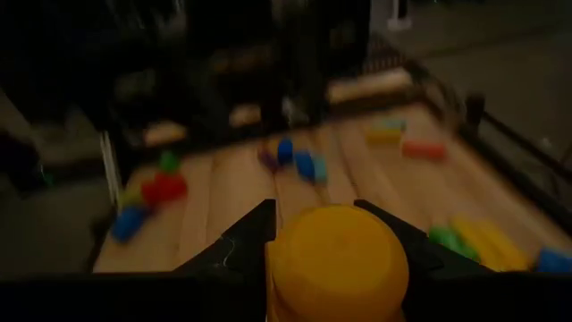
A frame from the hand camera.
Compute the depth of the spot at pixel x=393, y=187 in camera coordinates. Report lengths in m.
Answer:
0.522 meters
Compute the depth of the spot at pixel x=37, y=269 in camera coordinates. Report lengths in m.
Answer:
0.519 meters
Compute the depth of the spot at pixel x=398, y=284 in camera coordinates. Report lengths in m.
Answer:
0.065 meters
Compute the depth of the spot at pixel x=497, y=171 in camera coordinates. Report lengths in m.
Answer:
0.511 meters
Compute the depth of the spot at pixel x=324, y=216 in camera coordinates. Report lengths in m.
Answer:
0.077 meters
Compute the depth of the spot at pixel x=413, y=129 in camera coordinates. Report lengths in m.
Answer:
0.640 meters
